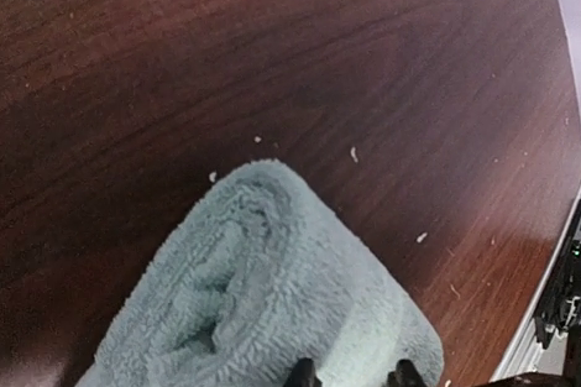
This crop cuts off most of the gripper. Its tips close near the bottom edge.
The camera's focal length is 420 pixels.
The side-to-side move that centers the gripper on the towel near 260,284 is 2.4 centimetres left.
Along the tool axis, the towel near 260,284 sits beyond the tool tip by 1.4 centimetres.
